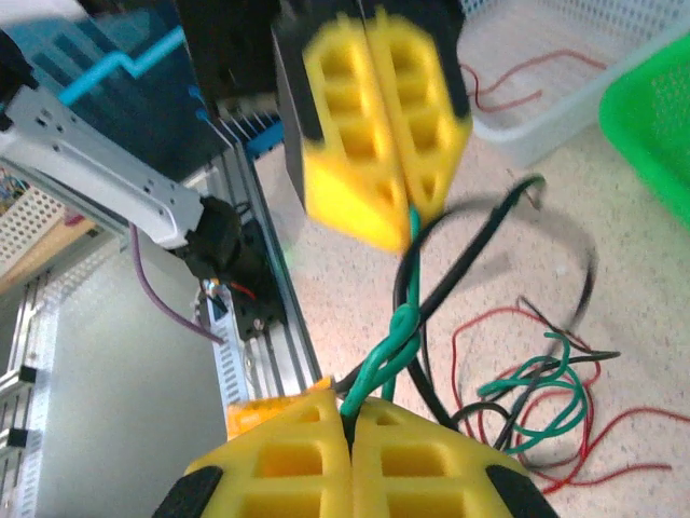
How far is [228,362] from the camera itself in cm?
56.1

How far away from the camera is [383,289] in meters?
0.509

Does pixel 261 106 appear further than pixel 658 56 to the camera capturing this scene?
No

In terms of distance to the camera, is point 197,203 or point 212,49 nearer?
point 212,49

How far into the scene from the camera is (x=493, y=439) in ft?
1.256

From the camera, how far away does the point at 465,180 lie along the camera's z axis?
20.95 inches

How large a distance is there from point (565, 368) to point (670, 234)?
166 mm

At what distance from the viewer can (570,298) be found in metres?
0.411

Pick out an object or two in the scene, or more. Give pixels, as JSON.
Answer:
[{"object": "green cable", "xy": [390, 343]}, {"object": "black cable", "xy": [474, 254]}]

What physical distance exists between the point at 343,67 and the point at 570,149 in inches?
17.95

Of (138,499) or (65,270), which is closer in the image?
(138,499)

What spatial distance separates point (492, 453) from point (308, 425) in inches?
1.24

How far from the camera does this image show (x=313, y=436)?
7.3cm

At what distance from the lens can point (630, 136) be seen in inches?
14.22

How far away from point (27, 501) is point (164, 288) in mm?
353

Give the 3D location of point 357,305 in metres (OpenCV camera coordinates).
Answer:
(0.013, 0.052, 0.515)

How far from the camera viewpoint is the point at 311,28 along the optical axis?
0.119 meters

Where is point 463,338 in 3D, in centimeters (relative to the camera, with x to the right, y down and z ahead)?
(12.1, 7.8, 44.0)
